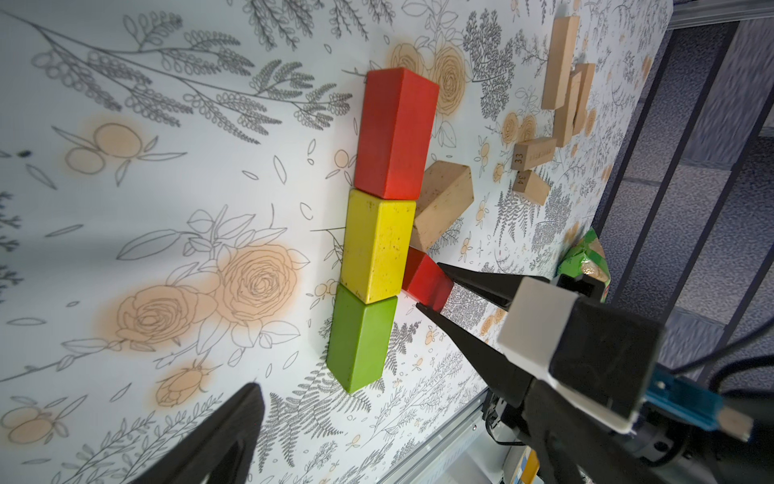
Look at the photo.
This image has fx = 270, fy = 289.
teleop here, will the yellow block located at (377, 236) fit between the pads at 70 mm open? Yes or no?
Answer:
yes
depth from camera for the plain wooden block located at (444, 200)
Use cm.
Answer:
18.2
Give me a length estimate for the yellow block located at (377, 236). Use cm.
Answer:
5.8
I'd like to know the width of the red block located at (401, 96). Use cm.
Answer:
4.0
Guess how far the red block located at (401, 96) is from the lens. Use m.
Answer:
0.132
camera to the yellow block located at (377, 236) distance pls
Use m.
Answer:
0.150
